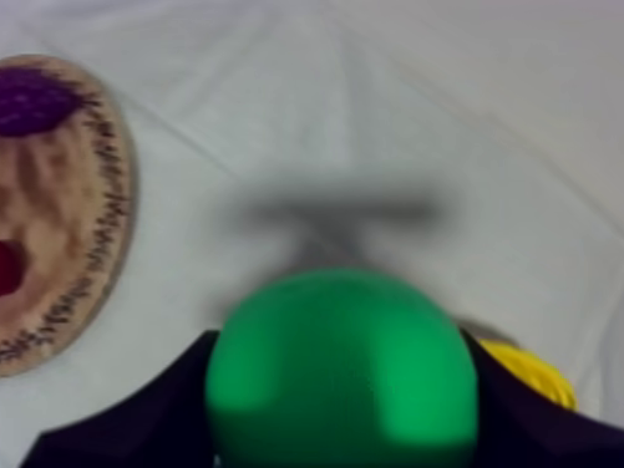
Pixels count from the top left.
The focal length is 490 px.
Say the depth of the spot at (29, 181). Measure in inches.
15.1

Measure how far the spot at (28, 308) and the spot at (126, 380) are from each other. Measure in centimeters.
10.7

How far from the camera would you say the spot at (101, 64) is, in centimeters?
40.5

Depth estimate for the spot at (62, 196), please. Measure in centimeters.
38.0

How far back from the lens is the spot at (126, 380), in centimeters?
36.1

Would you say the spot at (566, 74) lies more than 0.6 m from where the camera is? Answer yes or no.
No.

